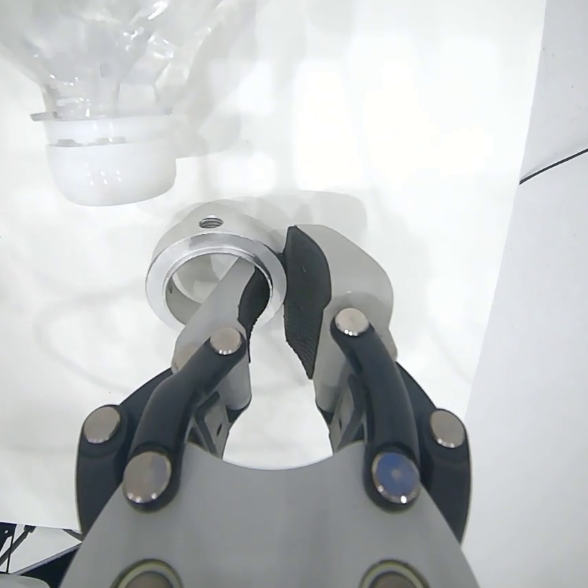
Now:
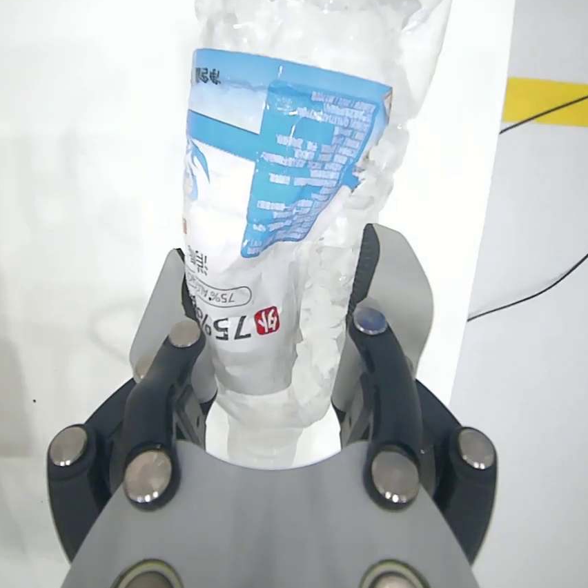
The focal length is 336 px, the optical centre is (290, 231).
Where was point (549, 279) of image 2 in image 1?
out of view
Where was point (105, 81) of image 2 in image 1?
out of view
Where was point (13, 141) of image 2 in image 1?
out of view
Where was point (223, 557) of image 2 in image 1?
on the gripper
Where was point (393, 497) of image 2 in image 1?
on the gripper
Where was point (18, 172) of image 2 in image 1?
out of view
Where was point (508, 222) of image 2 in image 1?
[573, 44]
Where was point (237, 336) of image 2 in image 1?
out of view
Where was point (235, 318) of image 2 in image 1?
out of view
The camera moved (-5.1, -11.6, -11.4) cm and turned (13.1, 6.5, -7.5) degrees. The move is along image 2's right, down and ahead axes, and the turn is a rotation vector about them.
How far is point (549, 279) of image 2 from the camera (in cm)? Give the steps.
In image 1: out of view, so can't triangulate
Estimated depth ≈ 84.9 cm
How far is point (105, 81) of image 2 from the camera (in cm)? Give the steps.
In image 1: out of view, so can't triangulate
Estimated depth ≈ 17.8 cm
